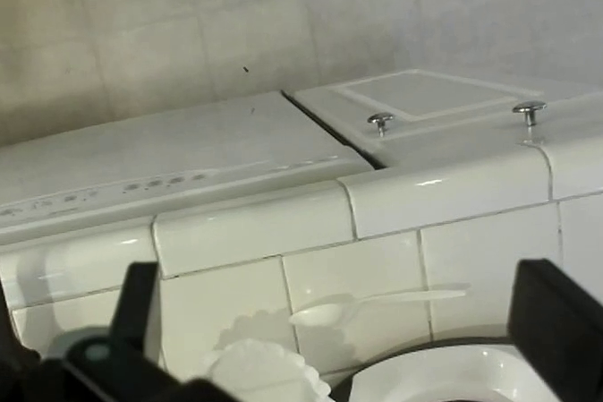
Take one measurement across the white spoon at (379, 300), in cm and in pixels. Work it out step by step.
Real size ~ 13.6 cm
Endpoints: (289, 319), (453, 286)
Apparent size = sqrt((453 - 289)**2 + (319 - 286)**2) = 167 px
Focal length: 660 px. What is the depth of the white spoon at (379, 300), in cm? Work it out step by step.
Depth = focal length * real size / apparent size = 660 * 13.6 / 167 = 53.7 cm
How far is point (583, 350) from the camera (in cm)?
12.9
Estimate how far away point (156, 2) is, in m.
1.376
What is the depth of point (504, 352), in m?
0.499
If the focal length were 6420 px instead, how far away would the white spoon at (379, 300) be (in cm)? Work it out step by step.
Depth = focal length * real size / apparent size = 6420 * 13.6 / 167 = 522.8 cm
